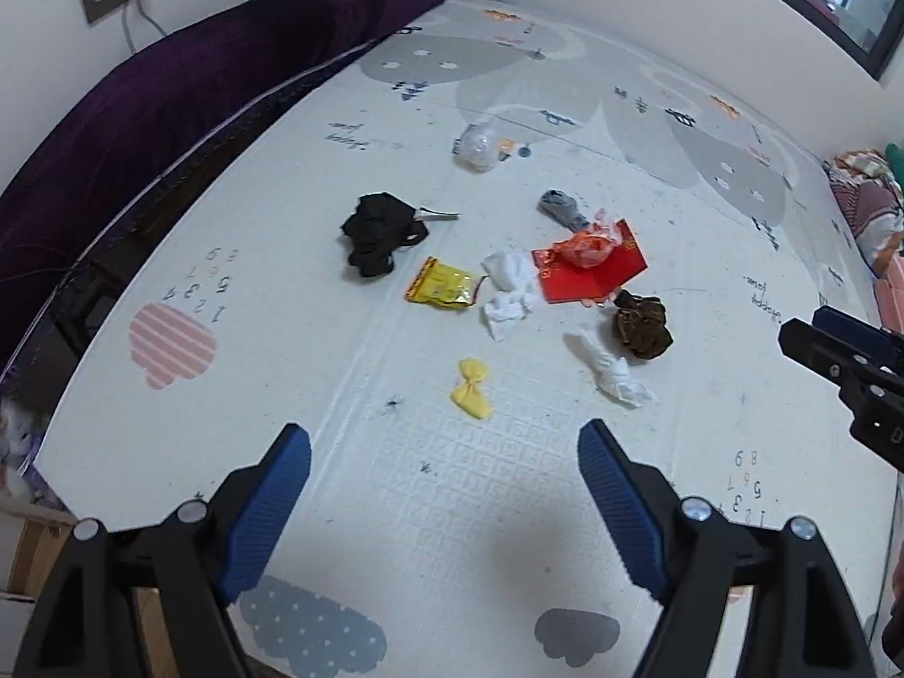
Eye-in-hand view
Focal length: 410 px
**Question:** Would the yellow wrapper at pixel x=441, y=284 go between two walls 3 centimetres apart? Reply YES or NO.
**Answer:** NO.

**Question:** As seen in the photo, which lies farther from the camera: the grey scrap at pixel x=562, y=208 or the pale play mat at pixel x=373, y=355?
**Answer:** The grey scrap.

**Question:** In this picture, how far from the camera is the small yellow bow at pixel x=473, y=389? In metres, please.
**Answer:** 0.454 metres.

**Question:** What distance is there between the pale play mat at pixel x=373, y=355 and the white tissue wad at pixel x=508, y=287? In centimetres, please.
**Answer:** 18.5 centimetres.

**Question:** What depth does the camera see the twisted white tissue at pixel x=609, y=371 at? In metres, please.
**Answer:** 0.457 metres.

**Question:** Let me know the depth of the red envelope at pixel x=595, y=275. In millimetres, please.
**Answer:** 544 millimetres.

